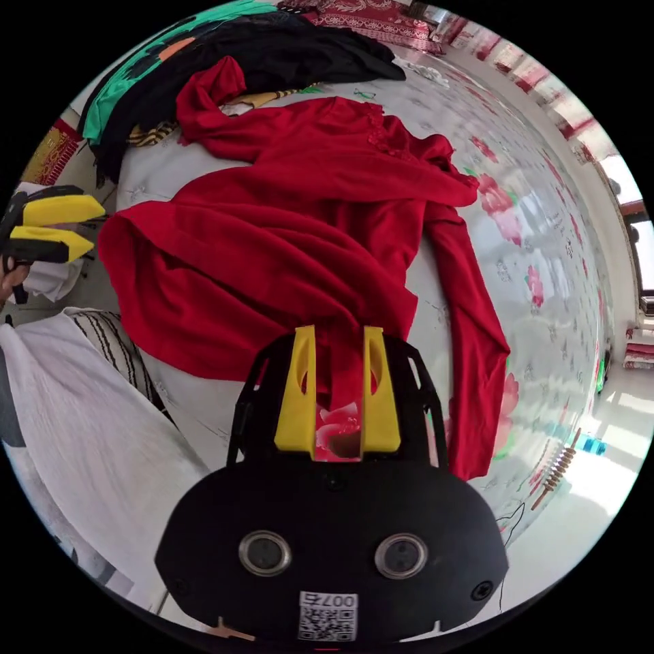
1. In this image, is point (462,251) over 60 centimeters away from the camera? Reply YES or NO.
NO.
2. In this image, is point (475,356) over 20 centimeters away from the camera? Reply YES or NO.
YES.
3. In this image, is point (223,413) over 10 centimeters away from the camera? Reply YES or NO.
YES.
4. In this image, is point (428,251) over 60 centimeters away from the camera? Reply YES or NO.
NO.
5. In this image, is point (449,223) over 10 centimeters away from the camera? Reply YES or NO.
YES.
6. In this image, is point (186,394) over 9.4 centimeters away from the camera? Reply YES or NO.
YES.
